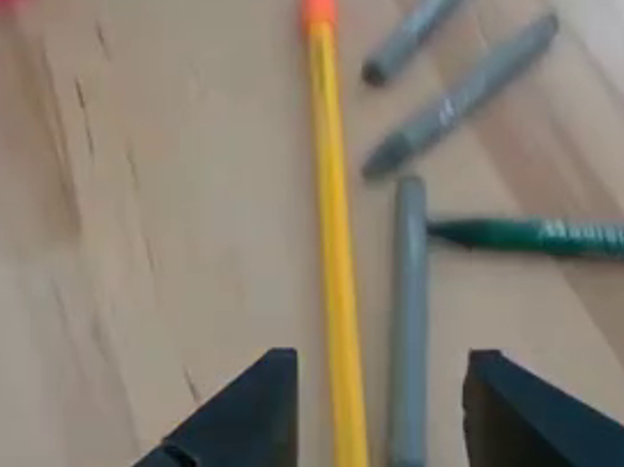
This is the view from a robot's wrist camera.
**Please report the distance between the lens and pixel (217, 123). Give it in inches.**
The camera is 8.1 inches from pixel (217, 123).

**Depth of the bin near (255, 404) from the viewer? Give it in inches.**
I don't see any bin in this image.

**Give the depth of the pencil near (330, 270) relative to the camera. Give it in inches.**
I'd estimate 7.1 inches.

**What is the distance between the camera and pixel (452, 210)? Give it in inches.**
That's 7.8 inches.

